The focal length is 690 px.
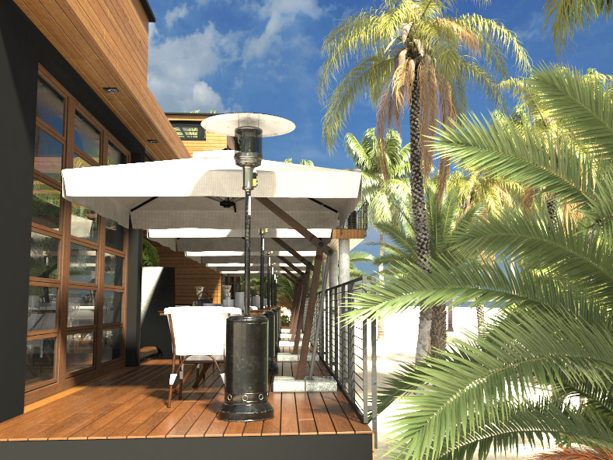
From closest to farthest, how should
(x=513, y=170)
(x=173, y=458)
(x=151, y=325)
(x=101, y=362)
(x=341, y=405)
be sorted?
(x=513, y=170) < (x=173, y=458) < (x=341, y=405) < (x=101, y=362) < (x=151, y=325)

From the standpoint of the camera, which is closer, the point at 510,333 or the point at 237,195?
the point at 510,333

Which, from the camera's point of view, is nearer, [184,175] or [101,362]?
[184,175]

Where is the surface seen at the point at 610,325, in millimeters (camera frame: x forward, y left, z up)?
(4349, -1957, -618)

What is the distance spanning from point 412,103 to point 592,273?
15916mm

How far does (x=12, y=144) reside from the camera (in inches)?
198

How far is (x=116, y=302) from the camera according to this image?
8.72m

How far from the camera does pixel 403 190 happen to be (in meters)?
50.9

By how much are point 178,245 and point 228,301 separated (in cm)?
493

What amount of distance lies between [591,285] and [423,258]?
15.0 meters

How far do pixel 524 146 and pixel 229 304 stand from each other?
3.43 meters

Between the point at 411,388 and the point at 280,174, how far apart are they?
77.9 inches

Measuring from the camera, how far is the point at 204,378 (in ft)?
24.6

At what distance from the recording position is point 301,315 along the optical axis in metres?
9.99

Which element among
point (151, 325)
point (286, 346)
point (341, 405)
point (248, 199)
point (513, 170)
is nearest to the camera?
point (513, 170)

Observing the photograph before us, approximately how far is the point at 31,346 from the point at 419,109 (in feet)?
53.0

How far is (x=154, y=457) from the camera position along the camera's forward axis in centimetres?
429

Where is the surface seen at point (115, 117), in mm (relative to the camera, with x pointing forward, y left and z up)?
(8037, 2192, 1290)

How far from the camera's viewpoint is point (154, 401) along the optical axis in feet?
19.3

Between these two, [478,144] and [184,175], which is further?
[184,175]

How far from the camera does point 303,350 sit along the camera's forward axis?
6.61 meters

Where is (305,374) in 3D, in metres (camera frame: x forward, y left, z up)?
(7.95, 0.01, -1.66)

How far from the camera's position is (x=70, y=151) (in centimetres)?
679
